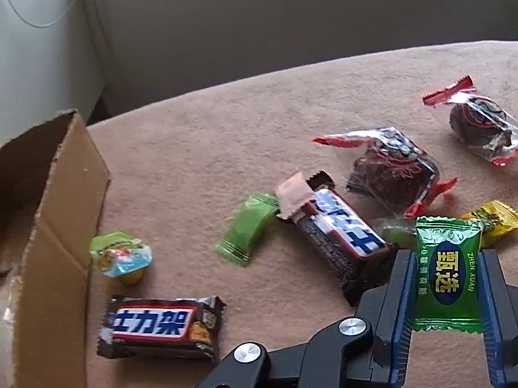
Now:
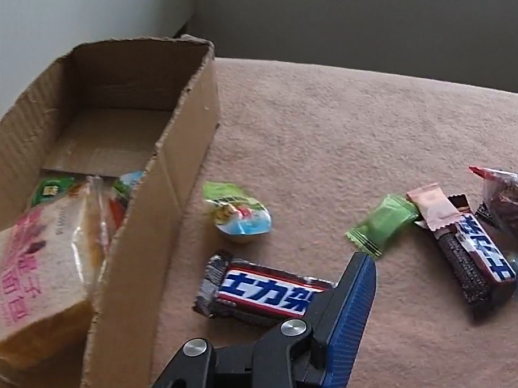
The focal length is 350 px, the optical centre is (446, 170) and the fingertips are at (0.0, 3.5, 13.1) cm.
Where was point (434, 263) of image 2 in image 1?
[304, 253]
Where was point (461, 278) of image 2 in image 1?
[327, 262]
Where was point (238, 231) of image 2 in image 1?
[119, 273]
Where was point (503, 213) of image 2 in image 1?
[366, 178]
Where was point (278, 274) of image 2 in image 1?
[150, 304]
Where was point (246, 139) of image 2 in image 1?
[130, 186]
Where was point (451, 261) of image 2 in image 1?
[315, 246]
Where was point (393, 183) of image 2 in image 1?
[258, 182]
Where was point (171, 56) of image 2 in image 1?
[52, 135]
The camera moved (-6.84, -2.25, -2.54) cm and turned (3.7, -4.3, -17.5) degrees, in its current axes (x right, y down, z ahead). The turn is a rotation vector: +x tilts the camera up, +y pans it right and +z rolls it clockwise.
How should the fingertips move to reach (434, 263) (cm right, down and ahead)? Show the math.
In image 1: (304, 253)
Lens distortion: too large to triangulate
Depth ≈ 20.2 cm
Right of the camera = (x - centre x) · depth / focal length = (434 - 446) · 20.2 / 350 = -0.7 cm
Down from the camera = (y - centre y) · depth / focal length = (263 - 170) · 20.2 / 350 = 5.4 cm
Offset = (right, down, depth) - fingertips = (-0.7, 5.4, 20.2) - (0.0, 3.5, 13.1) = (-0.7, 1.9, 7.1) cm
Between the fingers? no
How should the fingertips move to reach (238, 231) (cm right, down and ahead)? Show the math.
In image 1: (119, 273)
Lens distortion: too large to triangulate
Depth ≈ 15.4 cm
Right of the camera ≈ -10.7 cm
Down from the camera ≈ 3.1 cm
Offset = (right, down, depth) - fingertips = (-10.7, 3.1, 15.4) - (0.0, 3.5, 13.1) = (-10.7, -0.4, 2.3) cm
Between the fingers? no
